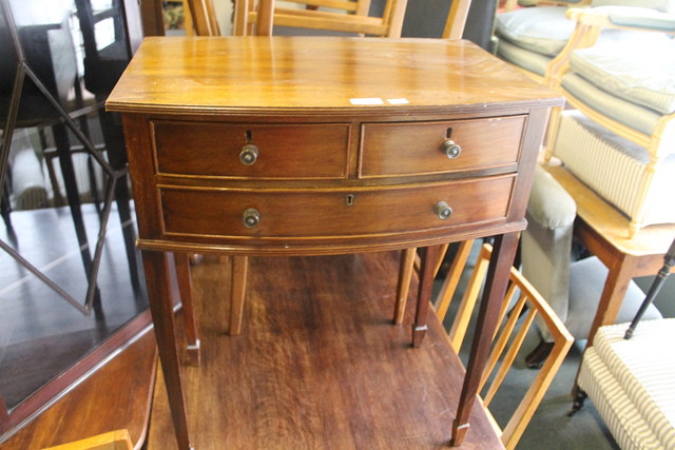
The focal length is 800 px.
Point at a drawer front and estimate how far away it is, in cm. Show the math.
Location: (334, 210)
Endpoints: (164, 216), (508, 203)
Size in pixels = sqrt((508 - 164)^2 + (216 - 203)^2) = 344 px
Physical size: about 49.7 cm
Depth = focal length * physical size / size in pixels = 800 * 49.7 / 344 = 115.6 cm
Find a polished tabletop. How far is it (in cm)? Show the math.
Location: (315, 75)
Endpoints: (126, 75), (559, 100)
Size in pixels = sqrt((559 - 126)^2 + (100 - 75)^2) = 434 px
Physical size: about 64.6 cm
Depth = focal length * physical size / size in pixels = 800 * 64.6 / 434 = 119.1 cm
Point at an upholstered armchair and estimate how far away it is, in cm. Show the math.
Location: (563, 268)
Endpoints: (536, 169), (586, 337)
Size in pixels = sqrt((586 - 536)^2 + (337 - 169)^2) = 175 px
Physical size: about 39.6 cm
Depth = focal length * physical size / size in pixels = 800 * 39.6 / 175 = 181.0 cm
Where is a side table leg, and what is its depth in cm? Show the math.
Location: (188, 307)
Endpoints: (180, 253), (195, 365)
Size in pixels = sqrt((195 - 180)^2 + (365 - 253)^2) = 113 px
Physical size: about 20.4 cm
Depth = focal length * physical size / size in pixels = 800 * 20.4 / 113 = 144.4 cm
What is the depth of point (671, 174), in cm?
166.7
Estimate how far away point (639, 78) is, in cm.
167.4
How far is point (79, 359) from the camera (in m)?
1.43
